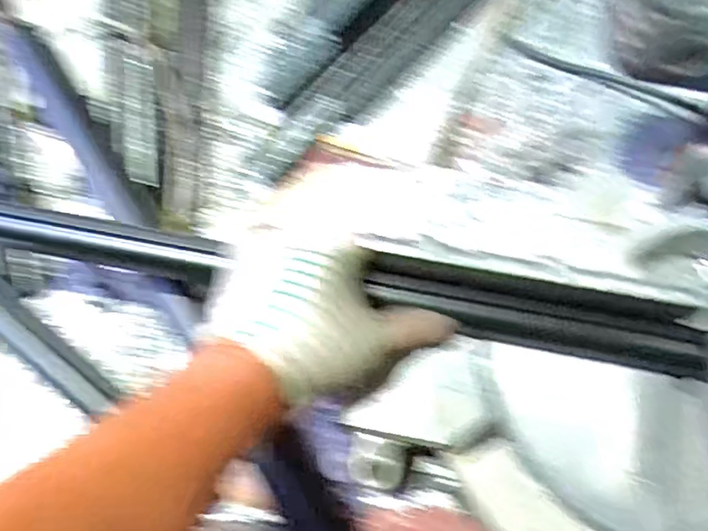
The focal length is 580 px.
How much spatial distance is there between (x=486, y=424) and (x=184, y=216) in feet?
1.07

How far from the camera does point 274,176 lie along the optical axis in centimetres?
55.4

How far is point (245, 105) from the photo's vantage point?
1.907ft

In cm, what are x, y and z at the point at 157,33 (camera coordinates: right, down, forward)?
(-20.0, -23.7, 59.5)

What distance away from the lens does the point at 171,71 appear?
0.58 meters

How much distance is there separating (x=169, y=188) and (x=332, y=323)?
284 millimetres

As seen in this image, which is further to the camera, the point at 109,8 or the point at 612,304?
the point at 109,8

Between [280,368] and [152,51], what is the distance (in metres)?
0.41

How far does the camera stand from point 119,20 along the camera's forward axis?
59.0 cm

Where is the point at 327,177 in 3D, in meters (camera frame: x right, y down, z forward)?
(-0.025, -0.083, 0.548)

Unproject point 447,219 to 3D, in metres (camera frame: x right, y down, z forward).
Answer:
(0.084, -0.041, 0.514)

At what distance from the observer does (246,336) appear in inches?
13.04

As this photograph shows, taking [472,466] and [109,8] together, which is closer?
[472,466]

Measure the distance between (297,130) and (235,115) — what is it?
0.07 m

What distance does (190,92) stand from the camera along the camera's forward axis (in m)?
0.58

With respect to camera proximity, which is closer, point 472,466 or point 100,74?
point 472,466

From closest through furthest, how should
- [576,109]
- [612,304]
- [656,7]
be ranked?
[656,7], [612,304], [576,109]

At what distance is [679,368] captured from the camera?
0.38m

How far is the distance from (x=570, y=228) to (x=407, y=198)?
5.76 inches

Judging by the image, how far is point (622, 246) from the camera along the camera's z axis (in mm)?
422

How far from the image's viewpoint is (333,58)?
1.844 feet

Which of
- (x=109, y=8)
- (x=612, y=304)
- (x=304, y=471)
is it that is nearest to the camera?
(x=612, y=304)

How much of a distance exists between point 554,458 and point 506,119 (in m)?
0.30
